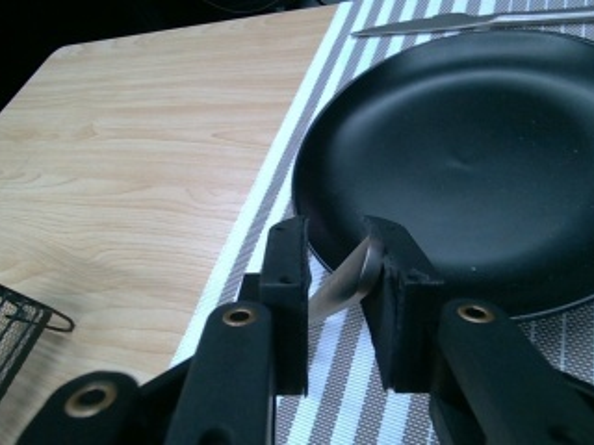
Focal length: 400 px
1. Work out how far pixel (x=21, y=154) is from the camera's viewpoint. Answer in m.
0.493m
2. Which is farther from the spot the photo was taken from, pixel (x=359, y=127) or pixel (x=281, y=123)?
Pixel (x=281, y=123)
3. Depth check: is pixel (x=125, y=225) in front of pixel (x=214, y=249) from the camera's point of view? Answer yes or no.
No
4. Of pixel (x=439, y=253) and pixel (x=385, y=80), which one is farther from the camera?
Pixel (x=385, y=80)
